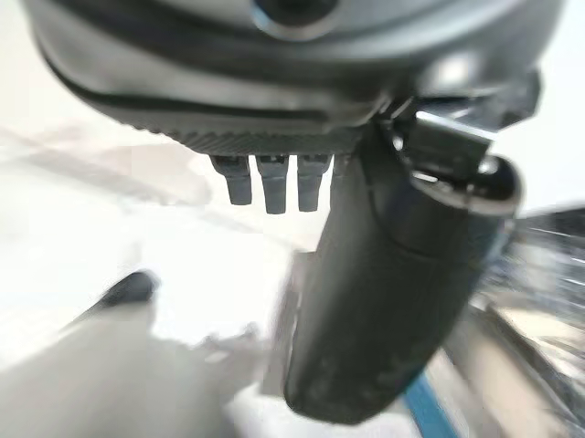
Query: what is distance of the spot at 155,210 to the camera
Answer in cm.
Result: 59.9 cm
Query: is the spot at 96,251 nearer to camera compared to the spot at 324,349
(yes/no)
Result: no
Query: From the camera's point of view, which is nearer: the spot at 122,66 or the spot at 171,195?
Result: the spot at 122,66
Query: Need depth of the spot at 278,54 from the camera. Answer in cm.
Result: 4.3 cm
Query: Less than 100 cm from the camera: is that where the spot at 129,249 is? (yes/no)
Result: yes
Query: How far does the spot at 122,66 sit from the spot at 171,195, in cm?
Result: 57.0 cm
Query: Measure the straight-line distance from the spot at 96,251 to the spot at 155,210. Answer in cm.
Result: 13.1 cm
Query: how far apart the spot at 129,249 and the spot at 278,54
Answer in cm.
Result: 62.5 cm
